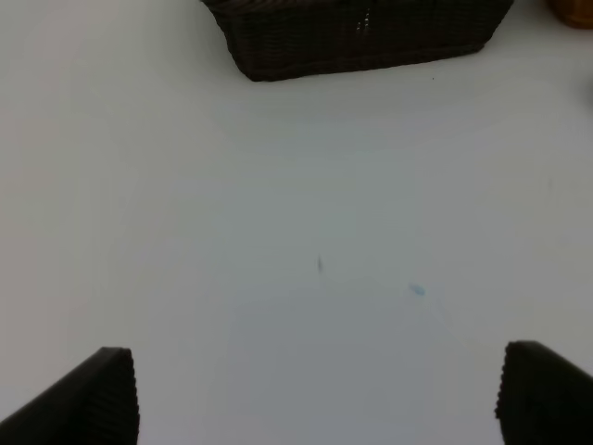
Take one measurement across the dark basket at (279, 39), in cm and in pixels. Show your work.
Actual size ≈ 24.7 cm
Edge pixels: (227, 40), (488, 40)
Apparent size = 488 - 227 = 261 px
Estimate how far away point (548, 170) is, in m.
0.470
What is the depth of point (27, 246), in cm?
42.4
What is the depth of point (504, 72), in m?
0.541
